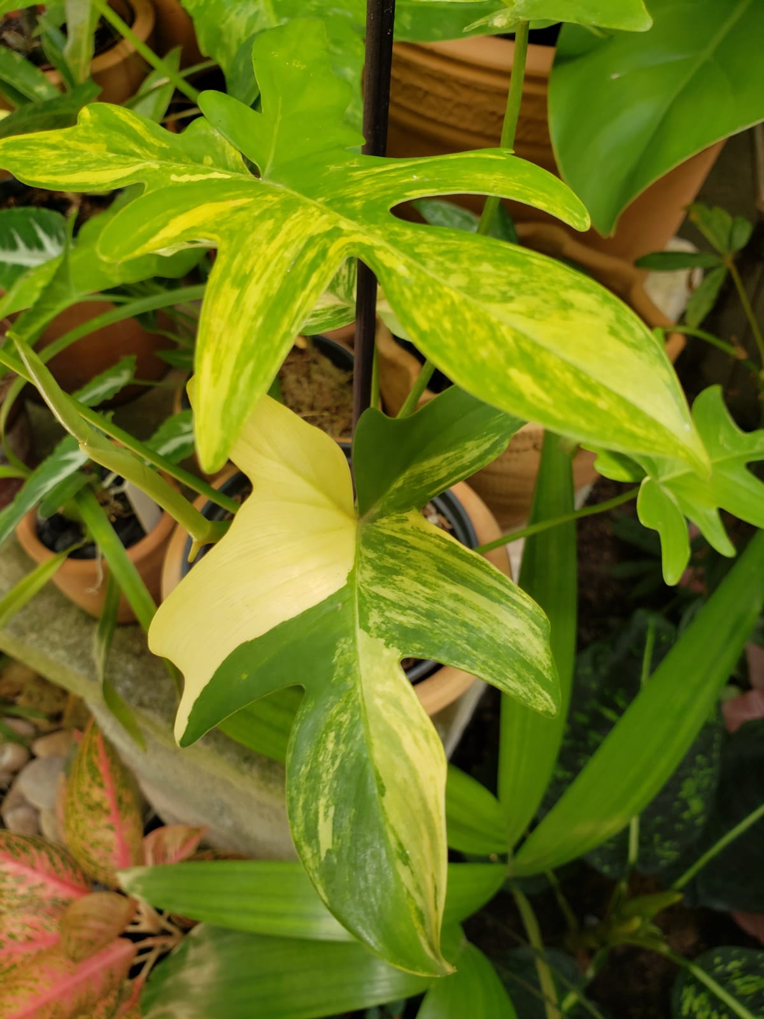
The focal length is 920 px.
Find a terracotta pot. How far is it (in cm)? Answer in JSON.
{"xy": [443, 676], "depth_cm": 47.3}
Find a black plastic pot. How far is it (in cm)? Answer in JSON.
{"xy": [440, 505], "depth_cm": 53.3}
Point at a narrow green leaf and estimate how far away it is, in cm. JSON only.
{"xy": [559, 606], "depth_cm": 47.3}
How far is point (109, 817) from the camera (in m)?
0.603
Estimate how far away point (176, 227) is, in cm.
26.7
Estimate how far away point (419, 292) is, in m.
0.252
